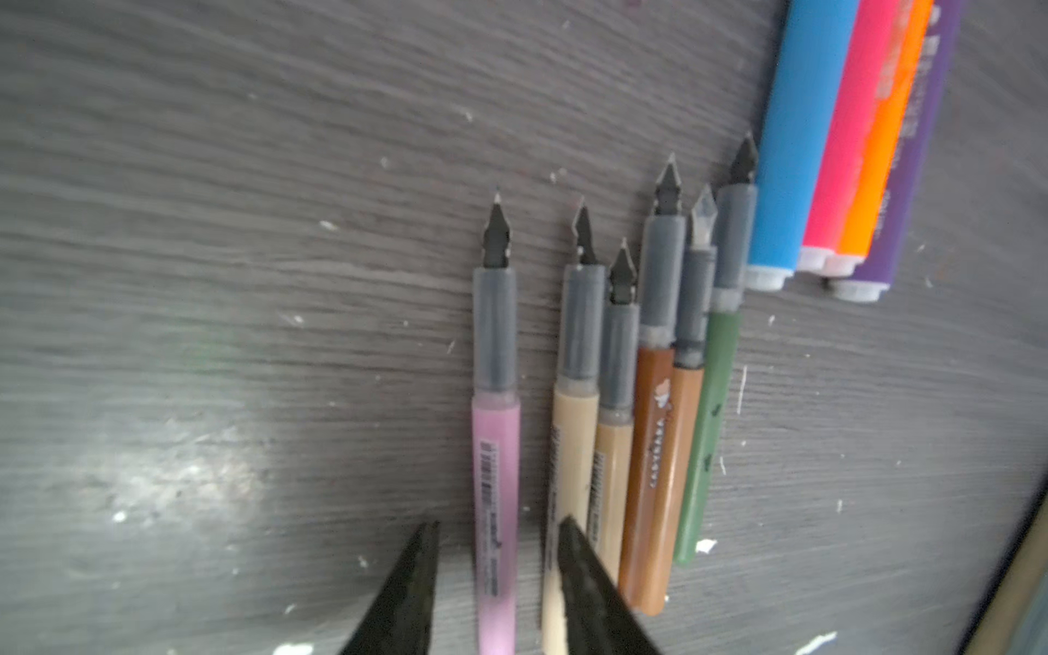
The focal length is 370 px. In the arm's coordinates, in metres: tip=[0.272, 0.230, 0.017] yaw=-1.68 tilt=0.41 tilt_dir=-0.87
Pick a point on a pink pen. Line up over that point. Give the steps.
Pink pen: at (496, 453)
Spot straight below the gripper: (496, 541)
Error right in the picture ≈ -0.001 m
Error up in the picture ≈ 0.023 m
Picture right, in the arm's axes = (cos(yaw), sin(yaw)) = (cos(-1.68), sin(-1.68)) = (-0.109, -0.994)
Picture up, in the arm's axes = (-sin(yaw), cos(yaw)) = (0.994, -0.109)
Move = error right · picture right + error up · picture up = -0.001 · (-0.109, -0.994) + 0.023 · (0.994, -0.109) = (0.023, -0.002) m
Target = tip + move = (0.272, 0.230) + (0.023, -0.002) = (0.295, 0.228) m
Length of the move = √(0.023² + (-0.002)²) = 0.023 m
Lined up before the move (within 0.02 m)? 0.023 ≥ 0.02, so no
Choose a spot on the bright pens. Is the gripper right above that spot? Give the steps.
Bright pens: at (839, 141)
Spot straight below the gripper: (496, 541)
Error right in the picture ≈ 0.099 m
Error up in the picture ≈ 0.096 m
Picture right, in the arm's axes = (cos(yaw), sin(yaw)) = (cos(-1.68), sin(-1.68)) = (-0.109, -0.994)
Picture up, in the arm's axes = (-sin(yaw), cos(yaw)) = (0.994, -0.109)
Move = error right · picture right + error up · picture up = 0.099 · (-0.109, -0.994) + 0.096 · (0.994, -0.109) = (0.085, -0.109) m
Target = tip + move = (0.272, 0.230) + (0.085, -0.109) = (0.357, 0.121) m
Length of the move = √(0.085² + (-0.109)²) = 0.138 m
Lined up (within 0.02 m)? 0.138 ≥ 0.02, so no
